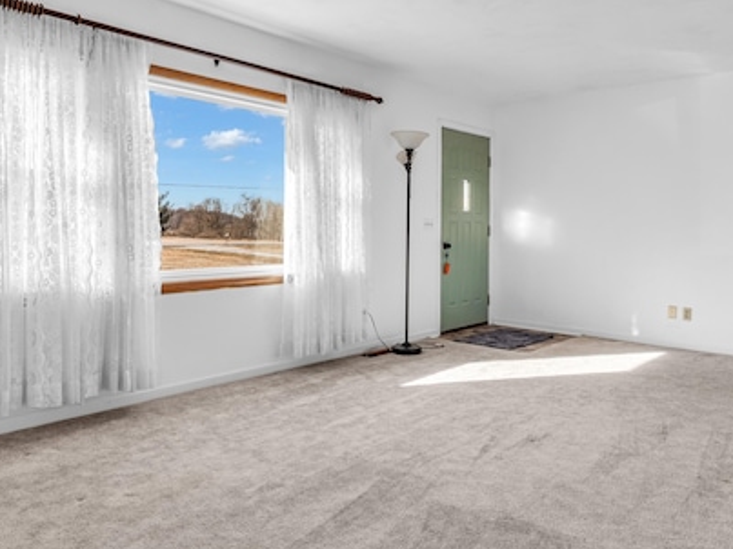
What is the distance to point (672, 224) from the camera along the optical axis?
5.82 m

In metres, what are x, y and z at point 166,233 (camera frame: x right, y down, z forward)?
(-1.40, -0.30, 4.37)

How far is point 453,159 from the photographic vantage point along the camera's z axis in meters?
6.49

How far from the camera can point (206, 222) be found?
15.3ft

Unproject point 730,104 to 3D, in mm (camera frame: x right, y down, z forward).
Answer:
(3247, -1524, 5380)

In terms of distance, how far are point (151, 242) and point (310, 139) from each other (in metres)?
1.58

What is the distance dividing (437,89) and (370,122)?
46.0 inches

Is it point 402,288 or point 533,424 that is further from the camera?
point 402,288

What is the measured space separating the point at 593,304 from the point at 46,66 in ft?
17.4

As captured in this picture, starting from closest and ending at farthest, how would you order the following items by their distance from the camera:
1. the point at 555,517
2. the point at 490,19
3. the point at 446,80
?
1. the point at 555,517
2. the point at 490,19
3. the point at 446,80

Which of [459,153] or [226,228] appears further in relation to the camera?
[459,153]

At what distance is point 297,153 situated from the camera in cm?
469

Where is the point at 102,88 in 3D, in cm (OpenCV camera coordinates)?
(-153, -109, 357)

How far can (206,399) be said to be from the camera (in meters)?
4.07

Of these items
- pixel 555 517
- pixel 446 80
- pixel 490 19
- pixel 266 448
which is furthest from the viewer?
pixel 446 80

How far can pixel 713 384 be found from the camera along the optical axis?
14.7ft

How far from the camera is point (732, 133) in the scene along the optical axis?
17.7 ft

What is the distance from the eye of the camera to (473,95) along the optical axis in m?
6.55

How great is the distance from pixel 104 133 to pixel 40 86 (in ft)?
1.34

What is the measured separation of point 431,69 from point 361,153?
1.11 m

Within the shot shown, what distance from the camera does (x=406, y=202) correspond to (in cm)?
592

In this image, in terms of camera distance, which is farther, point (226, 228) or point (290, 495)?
point (226, 228)

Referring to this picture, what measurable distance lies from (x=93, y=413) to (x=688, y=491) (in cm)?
317
